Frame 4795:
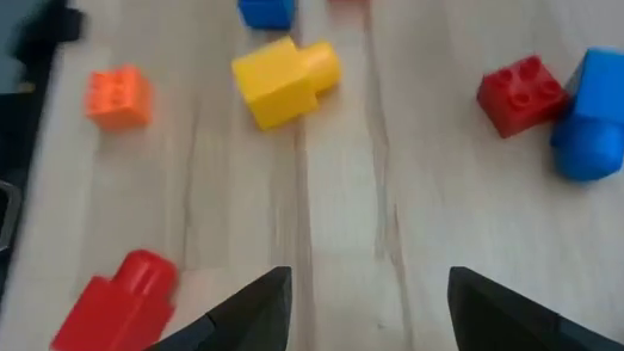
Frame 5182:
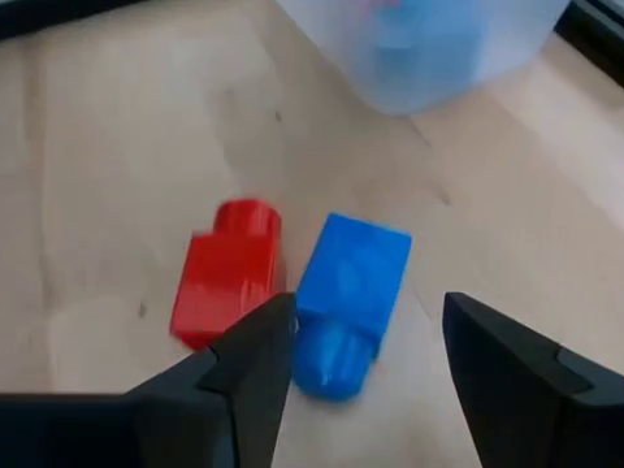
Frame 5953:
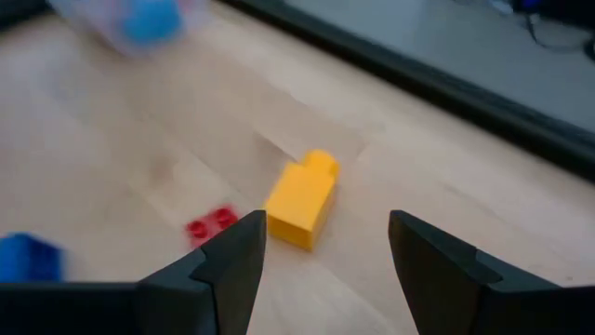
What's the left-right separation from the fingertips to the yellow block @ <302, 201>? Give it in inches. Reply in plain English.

It's 0.3 inches to the left.

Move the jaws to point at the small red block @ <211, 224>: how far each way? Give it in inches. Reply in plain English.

Roughly 2.5 inches to the left and 1.5 inches down.

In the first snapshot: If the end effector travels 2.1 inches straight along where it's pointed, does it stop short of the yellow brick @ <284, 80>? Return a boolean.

True

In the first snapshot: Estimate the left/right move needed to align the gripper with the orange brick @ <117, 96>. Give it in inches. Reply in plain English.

Close to 5.7 inches to the left.

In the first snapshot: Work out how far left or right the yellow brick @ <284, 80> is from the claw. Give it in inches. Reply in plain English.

My estimate is 1.5 inches to the left.

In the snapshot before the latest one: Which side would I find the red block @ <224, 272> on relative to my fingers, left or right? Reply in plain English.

Pretty sure it's left.

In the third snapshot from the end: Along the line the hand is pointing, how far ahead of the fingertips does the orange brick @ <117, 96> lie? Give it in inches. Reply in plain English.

The orange brick @ <117, 96>: 6.0 inches.

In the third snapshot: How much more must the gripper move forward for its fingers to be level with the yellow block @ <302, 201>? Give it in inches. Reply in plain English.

Approximately 2.3 inches.

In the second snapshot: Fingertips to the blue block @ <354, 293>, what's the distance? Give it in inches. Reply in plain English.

Roughly 1.1 inches.

